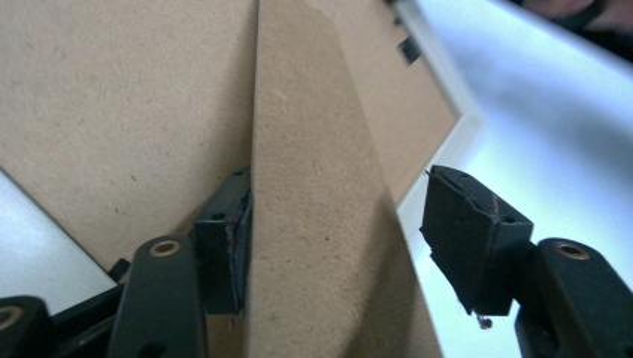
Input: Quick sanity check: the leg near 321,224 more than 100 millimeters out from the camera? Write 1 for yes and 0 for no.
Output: 0
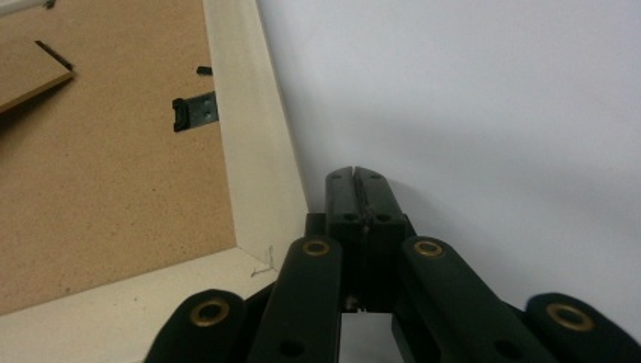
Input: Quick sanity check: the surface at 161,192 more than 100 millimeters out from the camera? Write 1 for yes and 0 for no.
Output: 1
